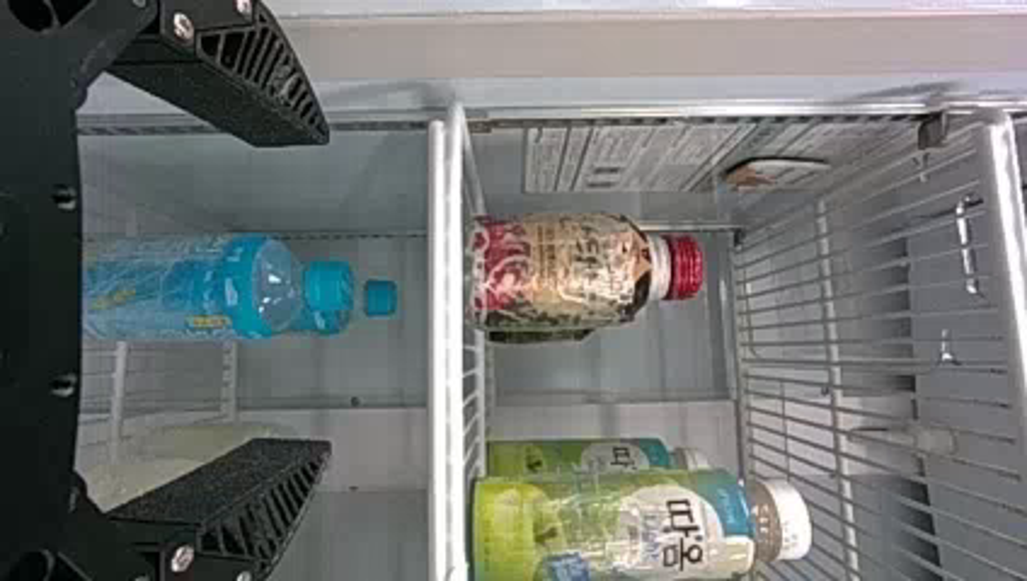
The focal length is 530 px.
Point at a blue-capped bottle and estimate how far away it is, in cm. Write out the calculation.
Position in the image: (219, 286)
Opposite edges: (213, 236), (213, 337)
Size in the image = 337 - 236 = 101 px
Real size ≈ 6.0 cm
Distance from the camera = focal length × real size / size in the image = 530 × 6.0 / 101 = 31.5 cm
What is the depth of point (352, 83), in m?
0.26
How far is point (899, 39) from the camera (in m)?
0.23
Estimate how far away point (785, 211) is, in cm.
47.3
